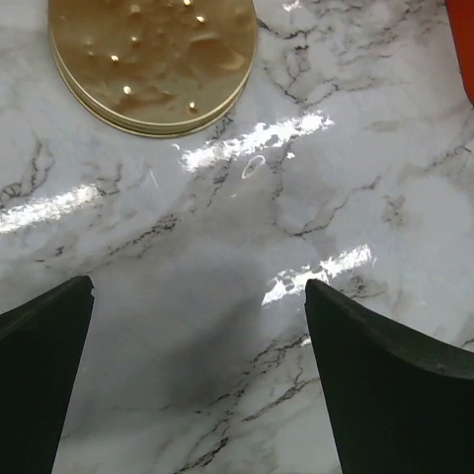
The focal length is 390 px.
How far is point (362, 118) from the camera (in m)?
0.184
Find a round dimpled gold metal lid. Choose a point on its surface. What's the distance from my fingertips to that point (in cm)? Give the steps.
Where the fingertips would meet: pixel (196, 290), depth ≈ 14.9 cm
Round dimpled gold metal lid: pixel (158, 68), depth ≈ 15.3 cm
Ahead = object depth - fingertip depth = 15.3 - 14.9 = 0.4 cm
Right of the fingertips ≈ -1.5 cm
Down from the fingertips ≈ -8.7 cm
Total distance = √(ahead² + right² + down²) = √(0.4² + (-1.5)² + (-8.7)²) = 8.8 cm
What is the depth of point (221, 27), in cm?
15.9
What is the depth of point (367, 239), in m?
0.186
